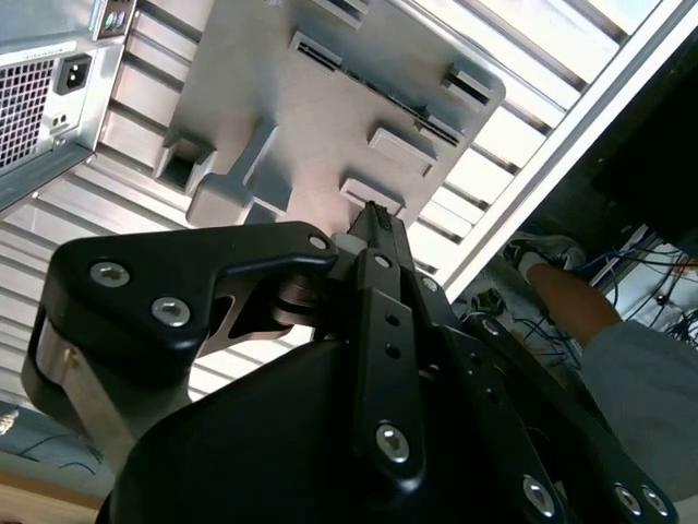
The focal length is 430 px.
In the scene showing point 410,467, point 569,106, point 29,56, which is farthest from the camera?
point 569,106

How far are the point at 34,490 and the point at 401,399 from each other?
0.96m

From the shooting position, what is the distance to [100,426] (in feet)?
0.24

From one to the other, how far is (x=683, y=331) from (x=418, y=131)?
1.40m

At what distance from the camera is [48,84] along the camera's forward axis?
270 millimetres

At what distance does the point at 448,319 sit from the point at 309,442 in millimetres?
57

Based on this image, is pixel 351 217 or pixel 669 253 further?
pixel 669 253

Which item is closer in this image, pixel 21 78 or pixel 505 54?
pixel 21 78

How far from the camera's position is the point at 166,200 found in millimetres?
385

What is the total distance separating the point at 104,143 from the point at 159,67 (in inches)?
3.33

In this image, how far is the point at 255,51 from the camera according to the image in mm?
316

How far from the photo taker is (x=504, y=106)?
342 millimetres

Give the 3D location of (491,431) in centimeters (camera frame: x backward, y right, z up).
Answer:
(-7.5, 2.5, -3.0)

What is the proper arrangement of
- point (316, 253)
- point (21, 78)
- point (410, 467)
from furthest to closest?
point (21, 78) → point (316, 253) → point (410, 467)

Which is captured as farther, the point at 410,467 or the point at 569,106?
the point at 569,106

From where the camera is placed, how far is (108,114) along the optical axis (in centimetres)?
34.3

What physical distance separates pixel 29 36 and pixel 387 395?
246 mm

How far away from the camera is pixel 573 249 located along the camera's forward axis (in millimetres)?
1319

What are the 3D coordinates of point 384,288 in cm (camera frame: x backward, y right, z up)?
(-11.0, 0.9, -0.8)

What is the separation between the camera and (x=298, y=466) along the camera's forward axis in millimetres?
65

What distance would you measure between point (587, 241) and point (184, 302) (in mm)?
1505

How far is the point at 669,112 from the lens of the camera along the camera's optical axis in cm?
108.6

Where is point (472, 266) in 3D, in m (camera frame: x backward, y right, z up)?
(-0.422, 0.122, -0.008)
